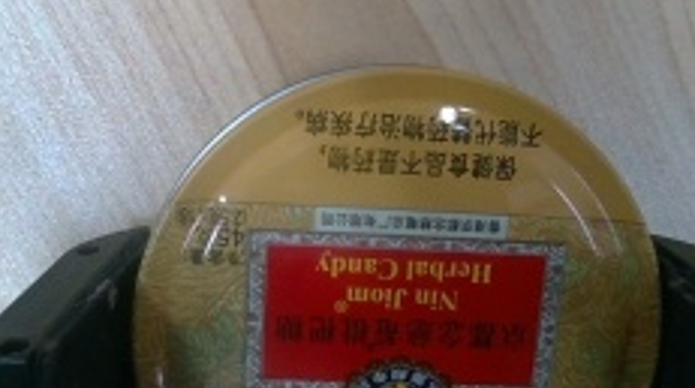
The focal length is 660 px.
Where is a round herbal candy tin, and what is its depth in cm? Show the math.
Pixel: (398, 281)
Opposite edges: (136, 324), (657, 324)
Apparent span = 657 − 136 = 521 px
Actual span ≈ 6.5 cm
Depth = focal length × actual span / apparent span = 660 × 6.5 / 521 = 8.2 cm
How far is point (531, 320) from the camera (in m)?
0.079
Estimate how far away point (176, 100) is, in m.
0.101
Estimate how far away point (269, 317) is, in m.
0.078
